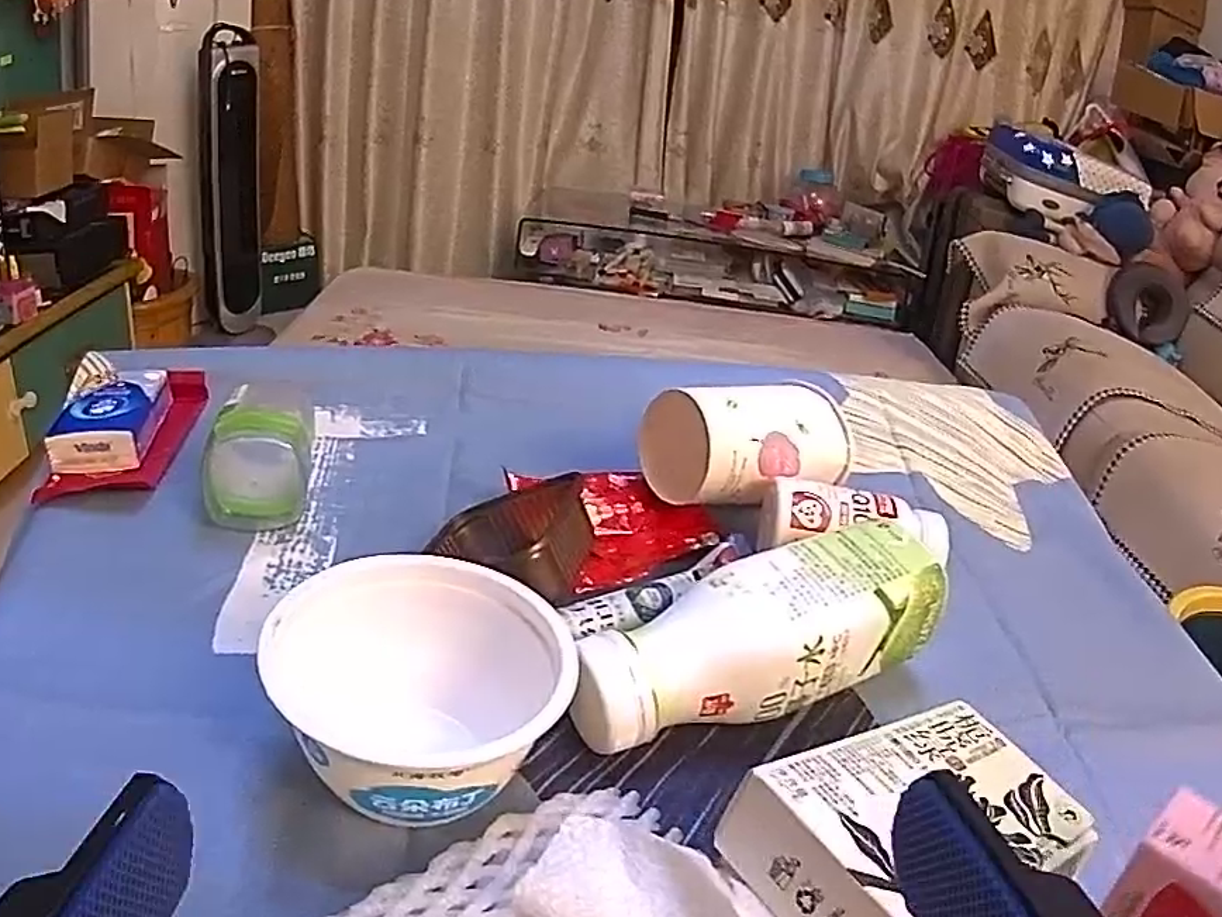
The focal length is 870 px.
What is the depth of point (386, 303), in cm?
233.5
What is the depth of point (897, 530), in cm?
33.7
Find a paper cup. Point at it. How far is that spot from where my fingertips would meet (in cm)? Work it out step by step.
Where the fingertips would meet: at (529, 776), depth ≈ 13.1 cm
Paper cup: at (715, 444), depth ≈ 38.3 cm
Ahead = object depth - fingertip depth = 38.3 - 13.1 = 25.2 cm
Right of the fingertips ≈ 8.4 cm
Down from the fingertips ≈ -8.2 cm
Straight-line distance = √(ahead² + right² + down²) = √(25.2² + 8.4² + (-8.2)²) = 27.8 cm
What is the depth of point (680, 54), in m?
2.530
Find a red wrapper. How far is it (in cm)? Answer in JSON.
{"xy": [645, 533], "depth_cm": 40.2}
